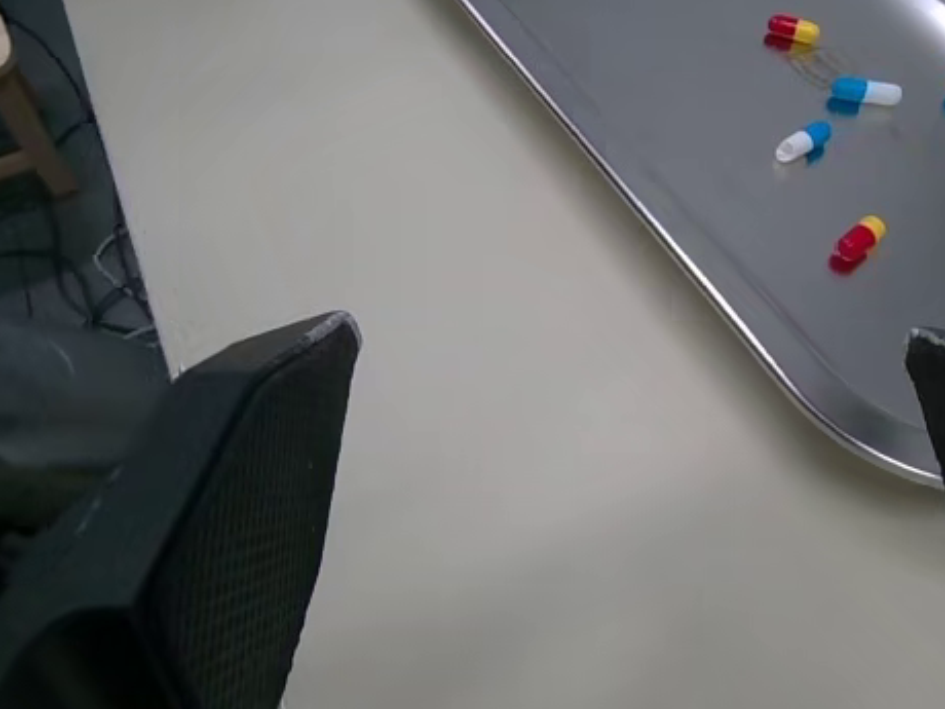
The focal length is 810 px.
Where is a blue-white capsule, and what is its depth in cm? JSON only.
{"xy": [804, 142], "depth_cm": 25.1}
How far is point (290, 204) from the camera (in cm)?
24.0
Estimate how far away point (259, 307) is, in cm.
21.6
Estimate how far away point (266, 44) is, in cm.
28.9
